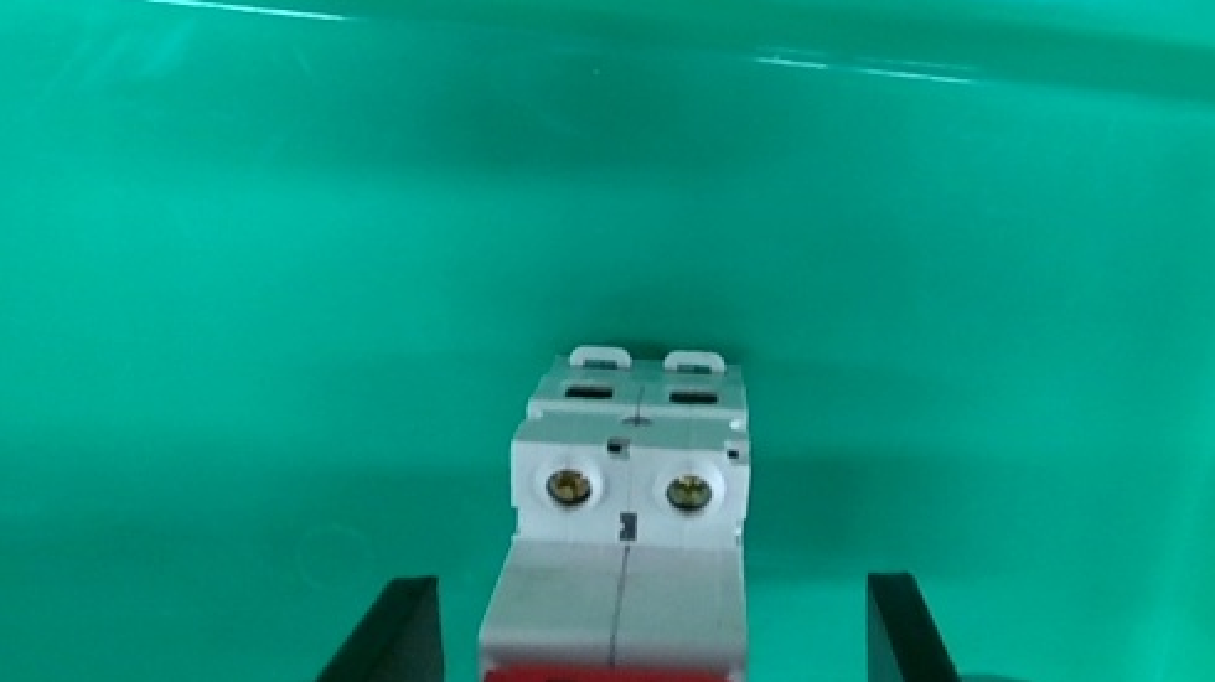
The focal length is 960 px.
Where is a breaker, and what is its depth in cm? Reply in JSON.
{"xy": [613, 643], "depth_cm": 12.4}
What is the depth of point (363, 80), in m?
0.168
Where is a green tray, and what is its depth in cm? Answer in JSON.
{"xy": [1087, 244], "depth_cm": 17.6}
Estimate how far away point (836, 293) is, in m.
0.179
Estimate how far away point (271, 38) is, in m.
0.166
